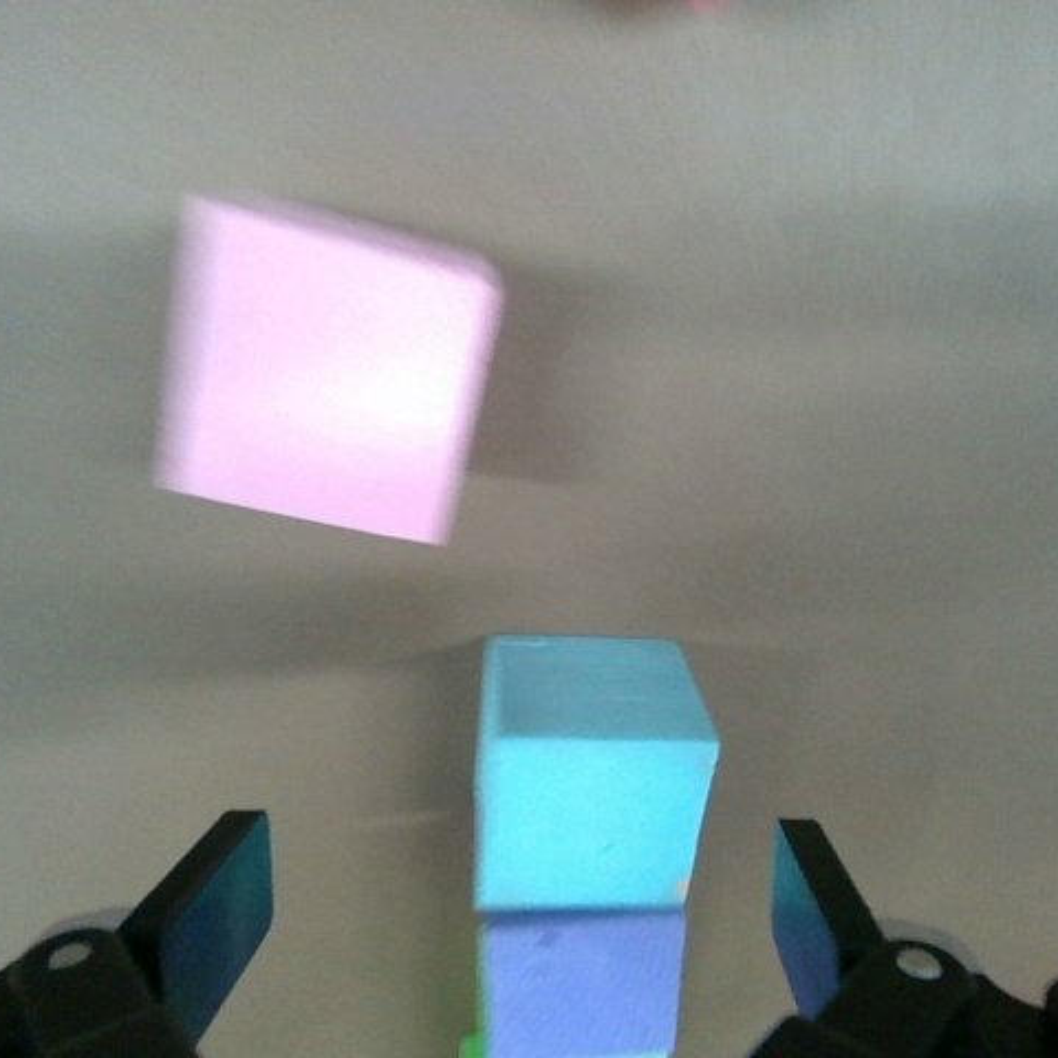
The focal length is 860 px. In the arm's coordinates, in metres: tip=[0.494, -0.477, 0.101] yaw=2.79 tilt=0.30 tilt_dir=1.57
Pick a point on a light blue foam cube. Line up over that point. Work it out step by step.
Light blue foam cube: at (594, 772)
Going straight down, the gripper lands at: (505, 612)
Gap right in the image ≈ 0.020 m
Gap up in the image ≈ -0.019 m
Image right, in the arm's axes = (cos(yaw), sin(yaw)) = (cos(2.79), sin(2.79)) = (-0.939, 0.344)
Image up, in the arm's axes = (-sin(yaw), cos(yaw)) = (-0.344, -0.939)
Move = gap right * image right + gap up * image up = 0.020 * (-0.939, 0.344) + (-0.019) * (-0.344, -0.939) = (-0.012, 0.025) m
Goal = tip + move = (0.494, -0.477) + (-0.012, 0.025) = (0.482, -0.452) m
Length of the move = sqrt((-0.012)^2 + 0.025^2) = 0.028 m
Already lined up (within 0.02 m)? 0.028 >= 0.02, so no
